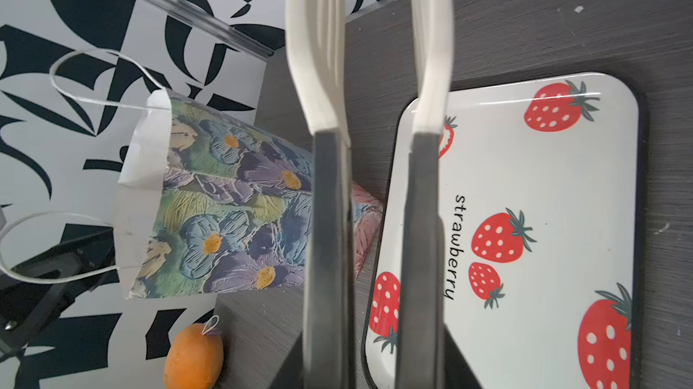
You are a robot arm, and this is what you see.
Query: from the fingertips, is the strawberry-printed tray seen at [538, 149] under 60cm away
Reply YES or NO.
Result: YES
